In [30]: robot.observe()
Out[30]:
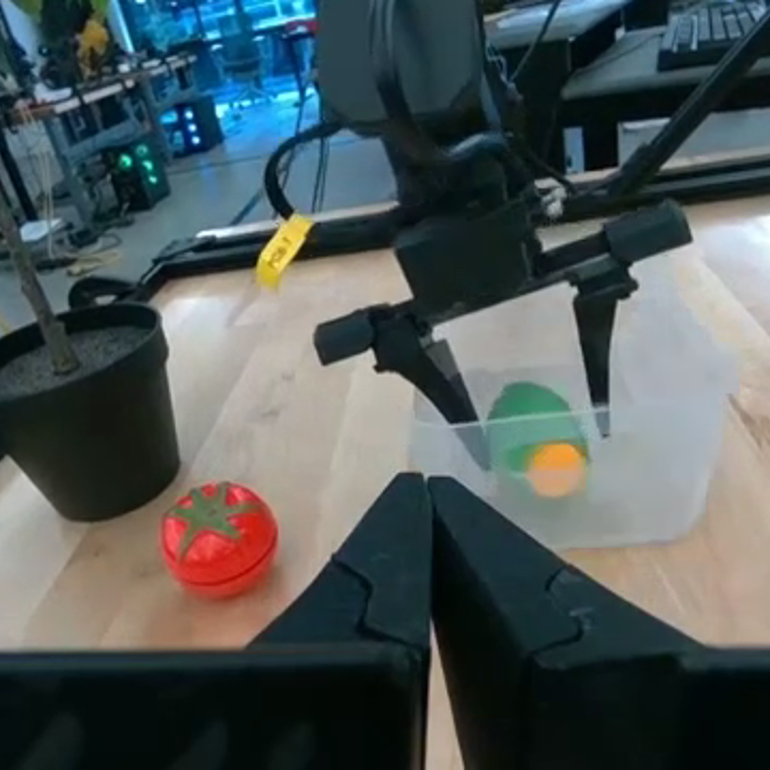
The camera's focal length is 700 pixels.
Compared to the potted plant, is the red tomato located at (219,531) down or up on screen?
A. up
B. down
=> B
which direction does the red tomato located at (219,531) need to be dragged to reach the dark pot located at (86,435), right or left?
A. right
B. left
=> B
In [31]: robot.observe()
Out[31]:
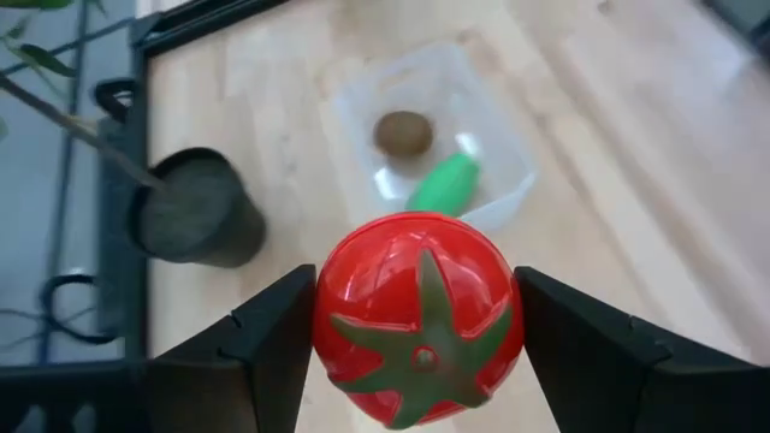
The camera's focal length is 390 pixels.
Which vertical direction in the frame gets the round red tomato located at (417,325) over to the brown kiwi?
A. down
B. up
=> B
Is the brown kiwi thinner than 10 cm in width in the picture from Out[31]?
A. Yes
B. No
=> A
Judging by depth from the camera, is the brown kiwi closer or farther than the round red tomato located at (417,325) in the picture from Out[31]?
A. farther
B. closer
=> A
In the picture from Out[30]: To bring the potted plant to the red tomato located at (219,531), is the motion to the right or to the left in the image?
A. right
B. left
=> A
